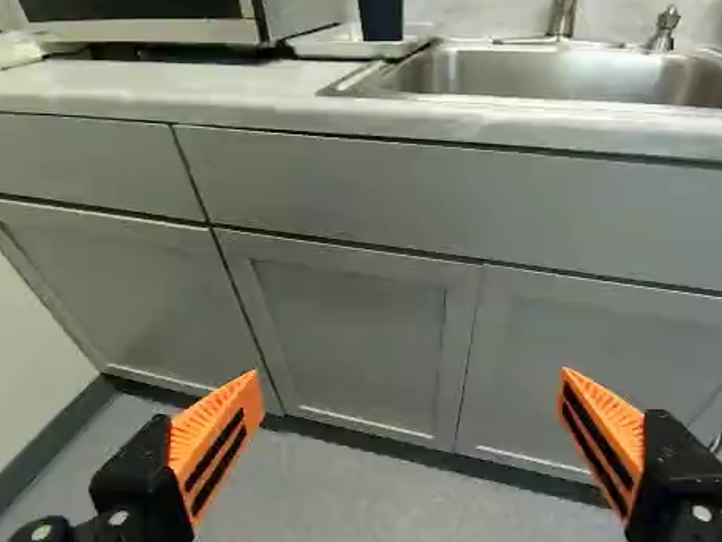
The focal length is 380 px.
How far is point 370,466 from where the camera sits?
0.875 metres

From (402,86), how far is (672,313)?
54.4 cm

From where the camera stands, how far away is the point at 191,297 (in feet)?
2.748

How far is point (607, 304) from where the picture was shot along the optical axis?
1.659 ft

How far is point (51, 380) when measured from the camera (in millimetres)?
1018

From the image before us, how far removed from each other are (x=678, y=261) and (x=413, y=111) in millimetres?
385

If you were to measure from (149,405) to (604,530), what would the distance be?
3.843 feet

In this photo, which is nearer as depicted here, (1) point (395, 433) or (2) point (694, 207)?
(2) point (694, 207)

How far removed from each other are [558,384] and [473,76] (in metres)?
0.629

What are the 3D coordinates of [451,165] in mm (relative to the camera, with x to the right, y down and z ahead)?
(112, -131, 470)

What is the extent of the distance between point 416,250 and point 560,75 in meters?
0.486

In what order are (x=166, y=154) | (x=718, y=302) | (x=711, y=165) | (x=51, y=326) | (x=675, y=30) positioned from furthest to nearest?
(x=51, y=326)
(x=675, y=30)
(x=166, y=154)
(x=718, y=302)
(x=711, y=165)

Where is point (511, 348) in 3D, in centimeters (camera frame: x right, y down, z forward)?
(25.6, 13.3, 61.4)

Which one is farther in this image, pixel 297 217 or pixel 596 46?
pixel 596 46

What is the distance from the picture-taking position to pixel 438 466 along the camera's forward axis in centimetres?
85.6

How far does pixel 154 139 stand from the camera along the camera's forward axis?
60.5cm

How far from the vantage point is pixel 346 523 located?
0.781 meters

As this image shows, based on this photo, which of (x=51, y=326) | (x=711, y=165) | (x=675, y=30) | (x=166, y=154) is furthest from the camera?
(x=51, y=326)

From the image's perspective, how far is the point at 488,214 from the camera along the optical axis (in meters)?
0.498

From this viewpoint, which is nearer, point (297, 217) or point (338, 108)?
point (338, 108)

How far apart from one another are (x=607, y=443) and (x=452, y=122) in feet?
1.291

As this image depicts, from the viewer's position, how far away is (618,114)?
38.7 cm

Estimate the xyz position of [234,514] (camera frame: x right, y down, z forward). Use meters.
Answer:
(-0.275, 0.533, 0.825)
